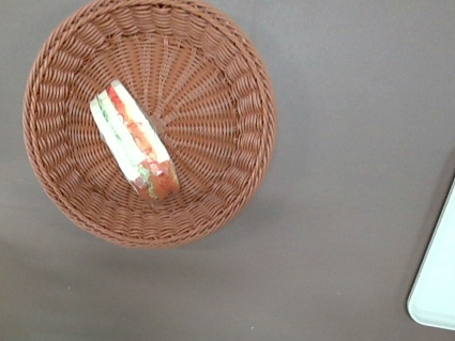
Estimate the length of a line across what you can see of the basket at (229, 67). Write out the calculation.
Real size ≈ 29.3 cm
Edge pixels: (23, 118), (276, 118)
Apparent size = 276 - 23 = 253 px
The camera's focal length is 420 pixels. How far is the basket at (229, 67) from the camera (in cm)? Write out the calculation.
Distance from the camera = focal length · real size / apparent size = 420 · 29.3 / 253 = 48.6 cm
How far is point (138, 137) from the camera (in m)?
0.44
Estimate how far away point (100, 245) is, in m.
0.58
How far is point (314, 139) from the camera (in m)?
0.53
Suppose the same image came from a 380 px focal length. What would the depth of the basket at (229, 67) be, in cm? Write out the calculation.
Distance from the camera = focal length · real size / apparent size = 380 · 29.3 / 253 = 44.0 cm
